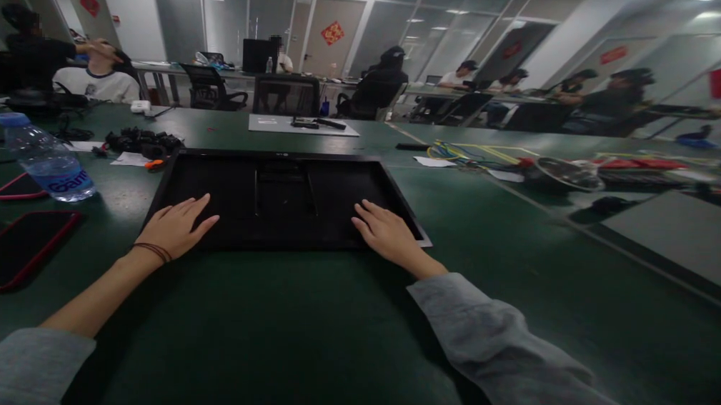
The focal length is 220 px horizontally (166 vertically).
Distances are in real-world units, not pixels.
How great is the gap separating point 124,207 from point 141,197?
4.5 cm

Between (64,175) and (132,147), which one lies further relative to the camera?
(132,147)

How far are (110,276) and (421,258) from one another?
39.8cm

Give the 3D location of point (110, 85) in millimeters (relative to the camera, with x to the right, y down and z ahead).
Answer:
(-1552, -1024, 899)

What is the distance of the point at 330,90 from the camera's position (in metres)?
5.984

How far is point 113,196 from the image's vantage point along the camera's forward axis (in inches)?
12.04

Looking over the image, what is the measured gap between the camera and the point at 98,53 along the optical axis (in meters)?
0.842

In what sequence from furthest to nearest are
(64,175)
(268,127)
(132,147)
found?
1. (268,127)
2. (132,147)
3. (64,175)

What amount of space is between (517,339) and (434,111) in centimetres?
619.5

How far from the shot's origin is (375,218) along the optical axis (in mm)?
423

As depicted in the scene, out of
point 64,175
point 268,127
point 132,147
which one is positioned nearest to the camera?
point 64,175

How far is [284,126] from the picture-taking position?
887 mm

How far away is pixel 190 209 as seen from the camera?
0.281 m

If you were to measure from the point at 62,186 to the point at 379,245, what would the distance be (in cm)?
56.0

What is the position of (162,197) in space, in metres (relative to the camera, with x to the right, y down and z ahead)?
(-0.326, -0.009, 0.288)

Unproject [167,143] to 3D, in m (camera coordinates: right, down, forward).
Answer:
(-0.531, -0.225, 0.474)

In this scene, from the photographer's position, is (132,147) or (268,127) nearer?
(132,147)

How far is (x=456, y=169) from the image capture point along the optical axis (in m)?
0.925

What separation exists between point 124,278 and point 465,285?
0.413m

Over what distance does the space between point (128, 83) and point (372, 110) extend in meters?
2.588

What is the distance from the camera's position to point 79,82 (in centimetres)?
82.1

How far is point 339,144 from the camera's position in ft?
2.926
